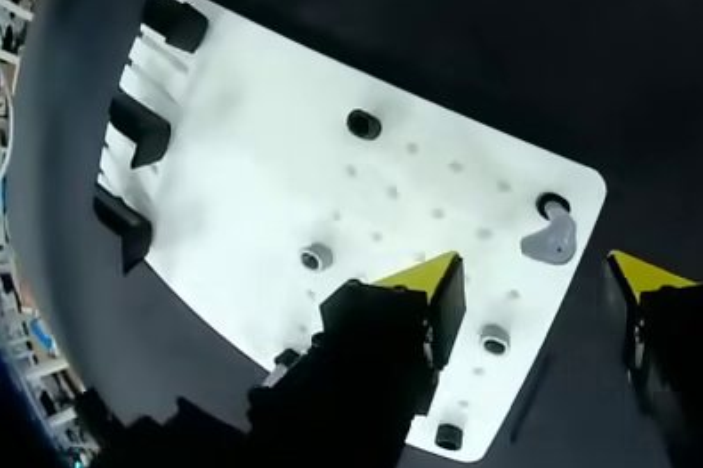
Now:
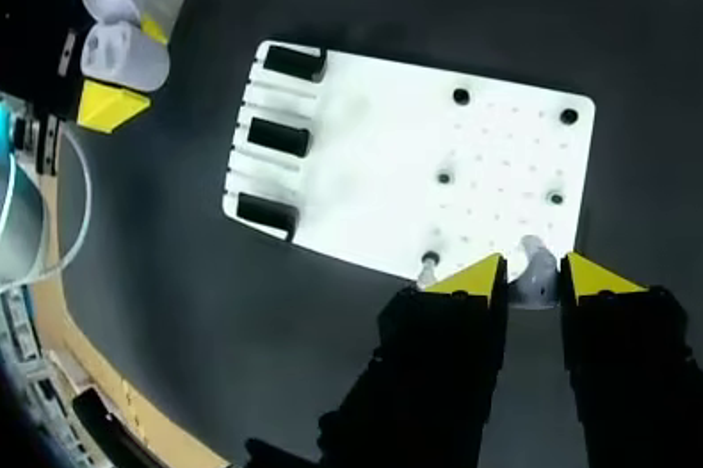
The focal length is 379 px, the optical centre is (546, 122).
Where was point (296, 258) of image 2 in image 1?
[155, 282]
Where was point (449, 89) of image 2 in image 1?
[346, 107]
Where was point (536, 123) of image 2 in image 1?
[491, 200]
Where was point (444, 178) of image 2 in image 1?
[311, 259]
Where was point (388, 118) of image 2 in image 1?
[259, 130]
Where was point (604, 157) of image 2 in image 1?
[598, 277]
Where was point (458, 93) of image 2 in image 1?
[358, 117]
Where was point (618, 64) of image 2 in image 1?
[662, 117]
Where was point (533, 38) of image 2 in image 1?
[521, 38]
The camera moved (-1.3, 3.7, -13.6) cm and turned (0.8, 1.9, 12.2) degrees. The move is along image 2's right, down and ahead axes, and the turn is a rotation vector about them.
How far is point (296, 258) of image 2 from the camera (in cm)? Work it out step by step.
Same point in image 1: (155, 282)
Lens distortion: too large to triangulate
Depth by eye ≈ 24.2 cm
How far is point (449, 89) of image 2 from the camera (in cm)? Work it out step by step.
Same point in image 1: (346, 107)
Lens distortion: too large to triangulate
Depth by eye ≈ 27.8 cm
